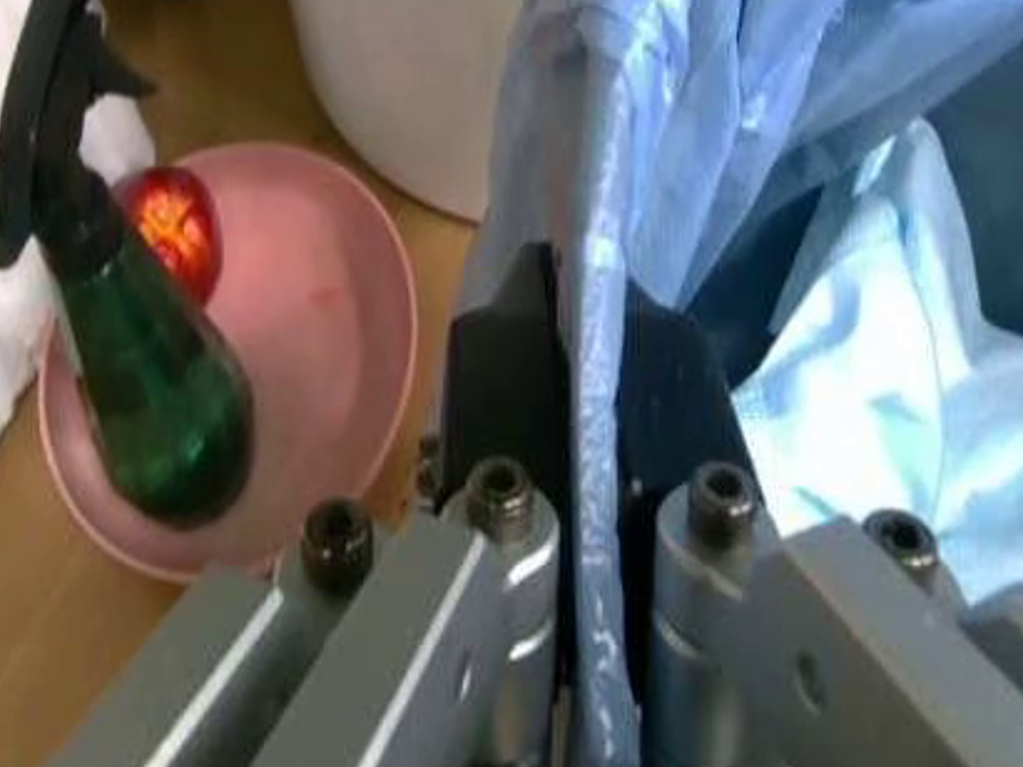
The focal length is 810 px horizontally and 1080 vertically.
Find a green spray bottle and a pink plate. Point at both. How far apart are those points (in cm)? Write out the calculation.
Green spray bottle: pixel (163, 384), depth ~ 40.2 cm
Pink plate: pixel (312, 300), depth ~ 53.0 cm
Gap across the image ~ 5.5 cm
Depth gap = 53.0 - 40.2 = 12.8 cm
Straight-line distance = sqrt(gap across the image**2 + depth gap**2) = sqrt(5.5**2 + 12.8**2) = 13.9 cm
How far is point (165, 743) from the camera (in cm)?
6.8
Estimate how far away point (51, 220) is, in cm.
32.0
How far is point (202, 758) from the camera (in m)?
0.071
